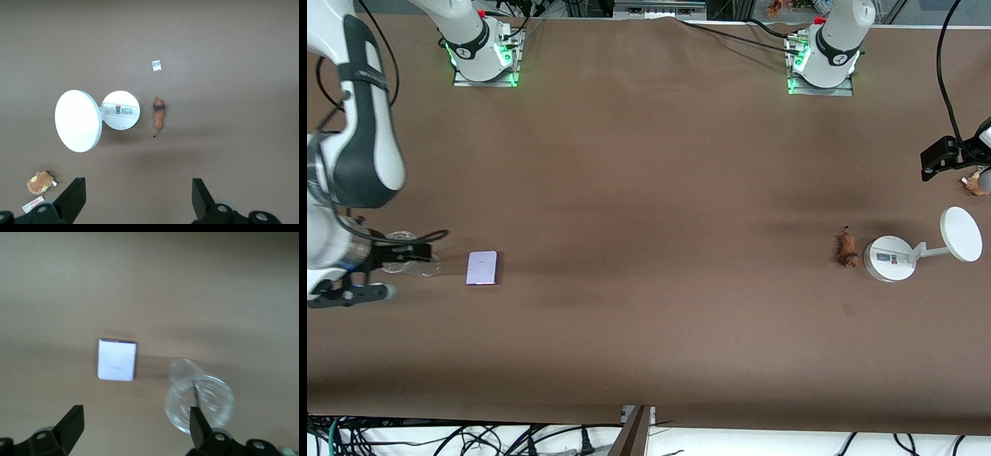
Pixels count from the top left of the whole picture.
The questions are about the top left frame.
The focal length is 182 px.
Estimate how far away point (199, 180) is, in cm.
14.4
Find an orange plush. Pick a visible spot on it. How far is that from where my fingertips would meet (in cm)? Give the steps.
Where the fingertips would meet: at (139, 182), depth: about 16.4 cm
Orange plush: at (40, 183), depth: about 58.2 cm
Forward = object depth - fingertip depth = 58.2 - 16.4 = 41.8 cm
Right of the fingertips: about -34.7 cm
Down from the fingertips: about 16.2 cm
Straight-line distance = sqrt(forward^2 + right^2 + down^2) = sqrt(41.8^2 + (-34.7)^2 + 16.2^2) = 56.7 cm
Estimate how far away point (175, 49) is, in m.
0.538
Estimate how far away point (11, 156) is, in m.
0.615
